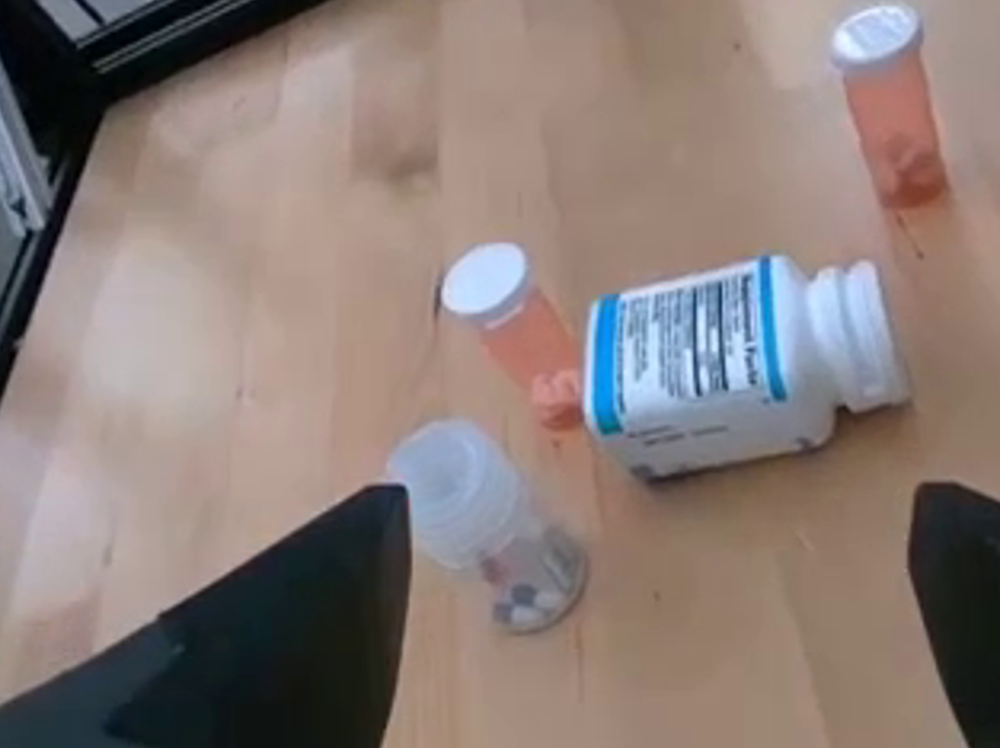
The pink bottle @ (880, 36) width? Answer in a sentence.
Edge to edge, the pink bottle @ (880, 36) spans 0.9 inches.
For a two-finger grasp, how wide is the white bottle @ (742, 346)? Answer in a sentence.
To grasp the white bottle @ (742, 346), the gripper must open about 2.0 inches.
Longest visible extent of the white bottle @ (742, 346)? Answer in a sentence.
The true length of the white bottle @ (742, 346), not its pixel size, is 3.1 inches.
What's the overall length of the pink bottle @ (880, 36)? Answer in a sentence.
Taking its longest dimension, the pink bottle @ (880, 36) measures about 2.5 inches.
Distance, the pink bottle @ (880, 36) to the white cap @ (841, 295)? Answer in a sentence.
The segment joining the pink bottle @ (880, 36) and the white cap @ (841, 295) has a length of 3.1 inches.
